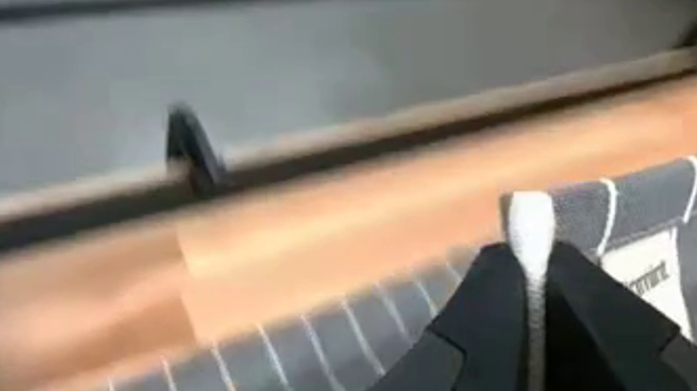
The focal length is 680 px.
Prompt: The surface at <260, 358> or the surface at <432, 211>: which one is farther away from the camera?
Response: The surface at <432, 211>

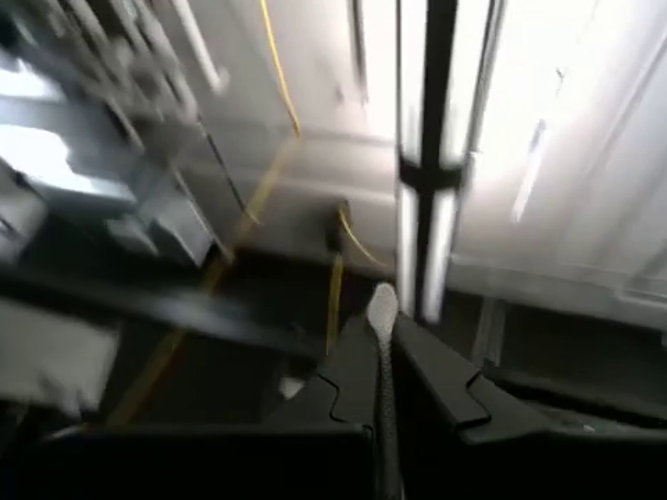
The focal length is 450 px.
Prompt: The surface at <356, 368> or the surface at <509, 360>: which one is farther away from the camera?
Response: The surface at <509, 360>

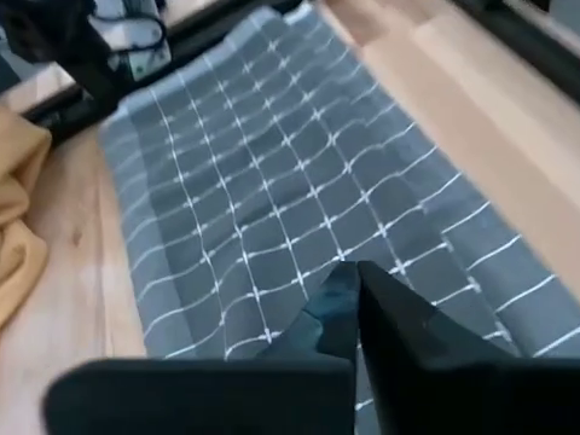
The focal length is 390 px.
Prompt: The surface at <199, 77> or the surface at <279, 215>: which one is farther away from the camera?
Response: The surface at <199, 77>

